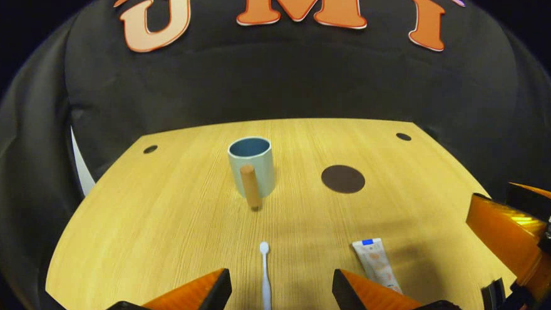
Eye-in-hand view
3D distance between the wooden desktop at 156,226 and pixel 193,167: 20.4 centimetres
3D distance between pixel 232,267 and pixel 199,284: 16.5 centimetres
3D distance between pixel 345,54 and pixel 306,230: 56.3 centimetres
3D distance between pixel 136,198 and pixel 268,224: 32.9 centimetres
